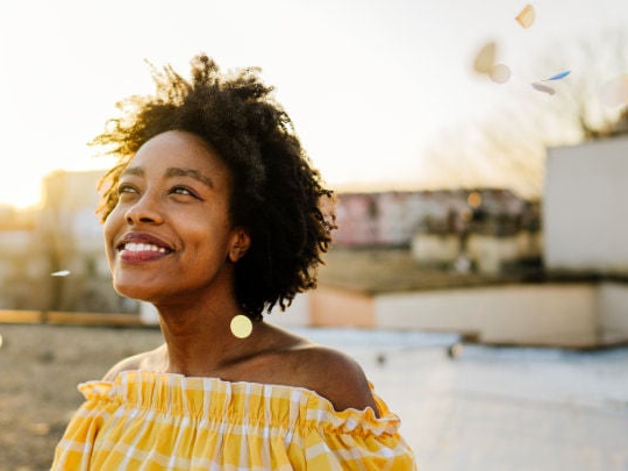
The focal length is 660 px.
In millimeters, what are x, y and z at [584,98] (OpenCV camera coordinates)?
(11984, -6132, 30729)

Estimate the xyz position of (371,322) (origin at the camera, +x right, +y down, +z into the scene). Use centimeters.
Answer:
(110, 170, 1300)

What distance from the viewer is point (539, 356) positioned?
819 cm

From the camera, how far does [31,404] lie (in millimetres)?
7102

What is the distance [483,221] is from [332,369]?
19.0m

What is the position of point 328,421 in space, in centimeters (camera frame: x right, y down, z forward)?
(3, 42, 148)

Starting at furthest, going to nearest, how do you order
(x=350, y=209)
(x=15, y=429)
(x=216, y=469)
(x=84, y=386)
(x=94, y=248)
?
(x=350, y=209), (x=94, y=248), (x=15, y=429), (x=84, y=386), (x=216, y=469)

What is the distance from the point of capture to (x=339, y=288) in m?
14.3

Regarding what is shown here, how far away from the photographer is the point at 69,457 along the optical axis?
1682mm

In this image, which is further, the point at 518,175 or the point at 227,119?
the point at 518,175

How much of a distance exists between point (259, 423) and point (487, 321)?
13.6m

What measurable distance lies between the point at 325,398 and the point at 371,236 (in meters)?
34.7

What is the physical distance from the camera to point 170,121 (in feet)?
5.78

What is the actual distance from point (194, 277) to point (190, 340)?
0.21 meters

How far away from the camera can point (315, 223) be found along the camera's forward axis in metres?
1.87

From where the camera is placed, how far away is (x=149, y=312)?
50.3 ft

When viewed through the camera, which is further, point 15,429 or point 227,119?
point 15,429

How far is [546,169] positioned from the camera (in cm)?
1870

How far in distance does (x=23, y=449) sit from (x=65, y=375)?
3172 millimetres

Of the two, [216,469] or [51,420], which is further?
[51,420]

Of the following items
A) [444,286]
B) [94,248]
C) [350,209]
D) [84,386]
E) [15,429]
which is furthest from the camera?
[350,209]

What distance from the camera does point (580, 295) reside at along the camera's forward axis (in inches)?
643

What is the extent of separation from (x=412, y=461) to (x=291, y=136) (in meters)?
0.88
